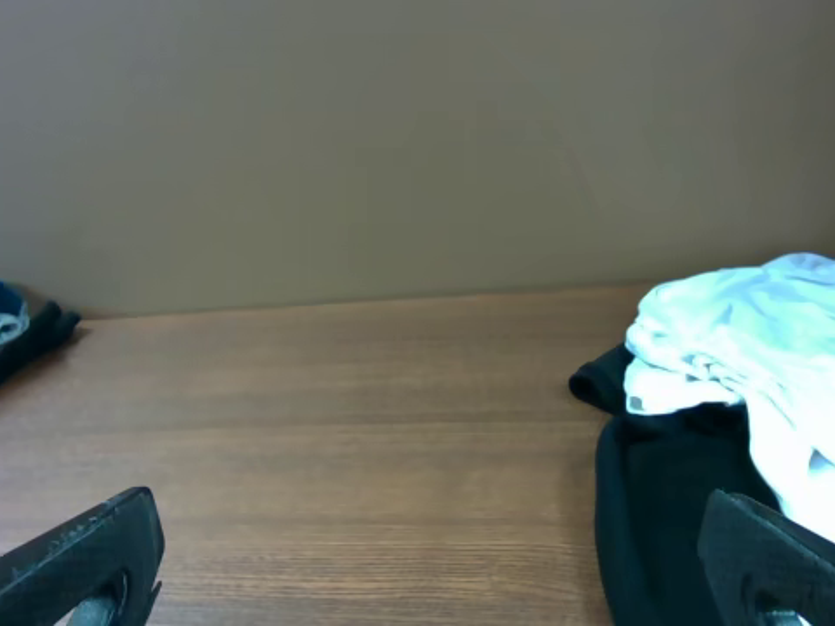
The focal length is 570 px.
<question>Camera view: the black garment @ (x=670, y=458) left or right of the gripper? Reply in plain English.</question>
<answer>With respect to the fingers, the black garment @ (x=670, y=458) is located on the right.</answer>
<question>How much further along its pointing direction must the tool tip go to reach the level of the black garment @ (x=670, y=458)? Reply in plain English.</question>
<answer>The gripper's remaining advance to be level with the black garment @ (x=670, y=458) is 196 millimetres.</answer>
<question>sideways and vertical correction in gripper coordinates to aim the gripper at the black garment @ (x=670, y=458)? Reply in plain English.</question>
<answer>The sideways and vertical offset from the gripper's axis to the black garment @ (x=670, y=458) is 133 millimetres to the right and 146 millimetres down.</answer>
